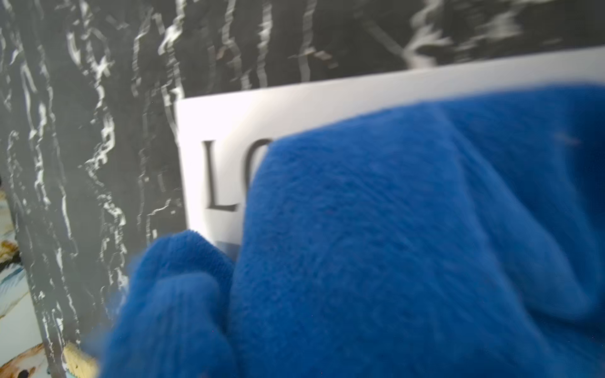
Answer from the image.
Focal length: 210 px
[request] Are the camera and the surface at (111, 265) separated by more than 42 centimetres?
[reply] No
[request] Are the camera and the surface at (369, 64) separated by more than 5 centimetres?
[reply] Yes
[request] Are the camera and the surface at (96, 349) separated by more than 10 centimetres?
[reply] Yes
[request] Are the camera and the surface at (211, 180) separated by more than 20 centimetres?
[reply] No
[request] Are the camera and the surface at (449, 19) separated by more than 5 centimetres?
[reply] Yes
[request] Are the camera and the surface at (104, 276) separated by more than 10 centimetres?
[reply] Yes
